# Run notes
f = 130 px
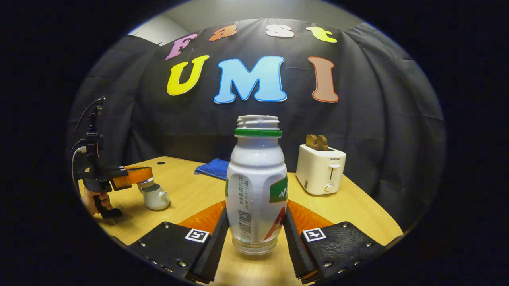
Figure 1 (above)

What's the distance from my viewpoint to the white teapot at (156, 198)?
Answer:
21.6 cm
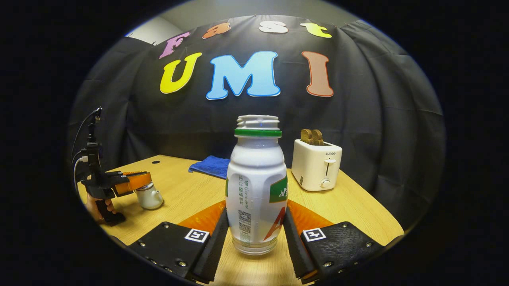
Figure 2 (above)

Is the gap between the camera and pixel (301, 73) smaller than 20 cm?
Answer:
no
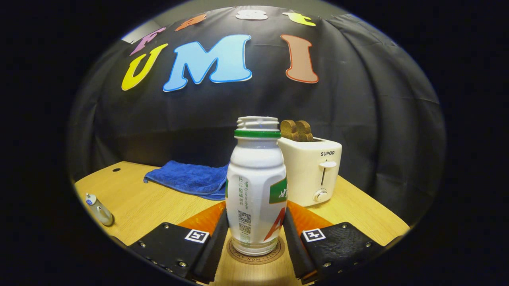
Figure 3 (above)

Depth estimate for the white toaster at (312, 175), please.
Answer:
22.0 cm
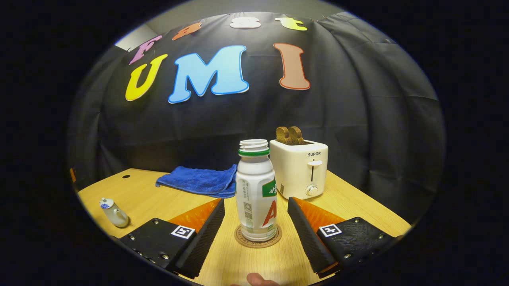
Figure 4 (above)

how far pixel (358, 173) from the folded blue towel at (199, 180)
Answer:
74.4 cm
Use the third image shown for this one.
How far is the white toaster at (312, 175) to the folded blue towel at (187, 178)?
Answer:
35.4 cm
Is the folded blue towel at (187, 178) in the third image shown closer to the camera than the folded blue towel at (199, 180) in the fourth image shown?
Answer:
yes
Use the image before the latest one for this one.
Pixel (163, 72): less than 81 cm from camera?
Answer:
yes
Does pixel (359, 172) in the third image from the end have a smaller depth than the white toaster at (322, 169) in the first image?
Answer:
no
